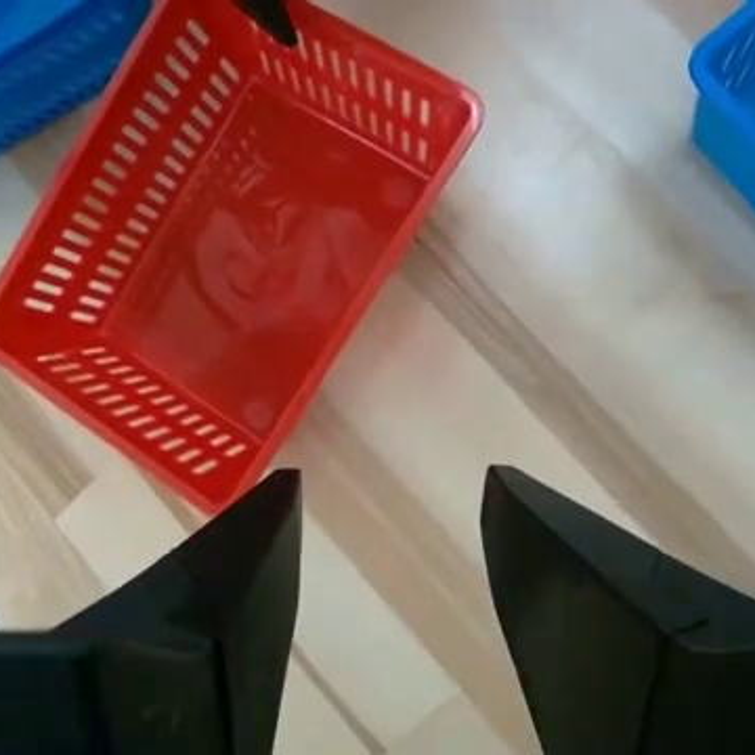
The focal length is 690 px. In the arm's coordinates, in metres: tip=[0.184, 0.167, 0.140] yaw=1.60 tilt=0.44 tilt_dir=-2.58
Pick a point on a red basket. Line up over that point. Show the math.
Red basket: at (265, 158)
Where the gripper would land: (457, 435)
Gap right in the image ≈ -0.075 m
Gap up in the image ≈ 0.110 m
Image right, in the arm's axes = (cos(yaw), sin(yaw)) = (cos(1.60), sin(1.60)) = (-0.029, 1.000)
Image up, in the arm's axes = (-sin(yaw), cos(yaw)) = (-1.000, -0.029)
Move = gap right * image right + gap up * image up = -0.075 * (-0.029, 1.000) + 0.110 * (-1.000, -0.029) = (-0.108, -0.078) m
New position = tip + move = (0.184, 0.167) + (-0.108, -0.078) = (0.076, 0.089) m
Distance to move = sqrt((-0.108)^2 + (-0.078)^2) = 0.133 m
Lined up to begin with (within 0.02 m)? 0.133 >= 0.02, so no
